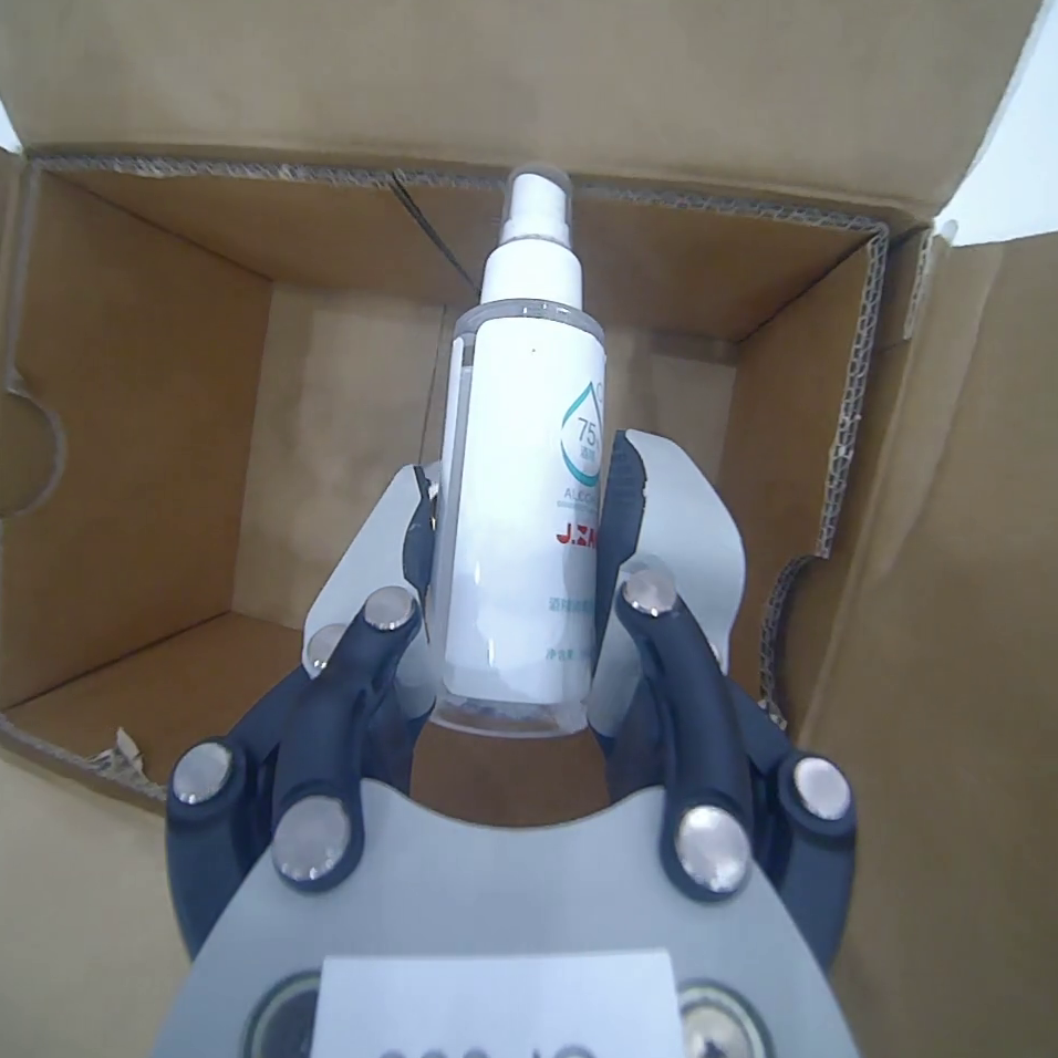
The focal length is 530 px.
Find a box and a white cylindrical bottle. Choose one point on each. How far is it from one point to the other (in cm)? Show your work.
Box: pixel (143, 363), depth ≈ 25.7 cm
White cylindrical bottle: pixel (522, 448), depth ≈ 11.2 cm
Offset across the image ≈ 19.6 cm
Depth offset = 25.7 − 11.2 = 14.5 cm
Straight-line distance = √(offset across the image² + depth offset²) = √(19.6² + 14.5²) = 24.4 cm
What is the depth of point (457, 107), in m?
0.144
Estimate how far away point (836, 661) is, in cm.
13.6
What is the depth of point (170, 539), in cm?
29.3
